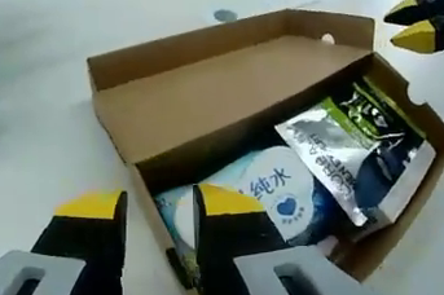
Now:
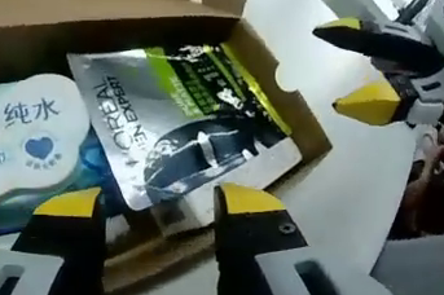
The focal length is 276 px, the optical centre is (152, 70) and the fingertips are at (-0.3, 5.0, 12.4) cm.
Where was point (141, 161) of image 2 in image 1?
[352, 191]
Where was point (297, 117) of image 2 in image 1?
[428, 122]
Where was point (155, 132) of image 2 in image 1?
[354, 168]
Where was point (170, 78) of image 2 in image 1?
[344, 121]
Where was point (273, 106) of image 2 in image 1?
[411, 119]
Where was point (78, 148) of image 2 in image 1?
[311, 198]
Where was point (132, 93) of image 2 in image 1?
[330, 143]
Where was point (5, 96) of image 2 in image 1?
[246, 176]
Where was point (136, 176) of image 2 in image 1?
[353, 203]
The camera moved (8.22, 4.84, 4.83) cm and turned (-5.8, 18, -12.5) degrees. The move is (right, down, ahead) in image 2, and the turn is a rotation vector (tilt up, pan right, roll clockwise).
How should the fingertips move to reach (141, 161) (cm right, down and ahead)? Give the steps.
Match in image 1: (352, 191)
Lens distortion: too large to triangulate
Estimated depth ≈ 15.2 cm
Right of the camera ≈ -0.6 cm
Down from the camera ≈ 5.2 cm
From the fingertips = (right, down, depth) − fingertips = (-0.6, 5.2, 15.2) − (-0.3, 5.0, 12.4) = (-0.3, 0.2, 2.8) cm
Between the fingers? no
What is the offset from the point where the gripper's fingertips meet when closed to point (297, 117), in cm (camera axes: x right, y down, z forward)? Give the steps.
Match in image 1: (428, 122)
Lens distortion: too large to triangulate
Estimated depth ≈ 20.9 cm
Right of the camera ≈ 12.3 cm
Down from the camera ≈ 4.0 cm
From the fingertips = (right, down, depth) − fingertips = (12.3, 4.0, 20.9) − (-0.3, 5.0, 12.4) = (12.6, -1.0, 8.5) cm
Between the fingers? no
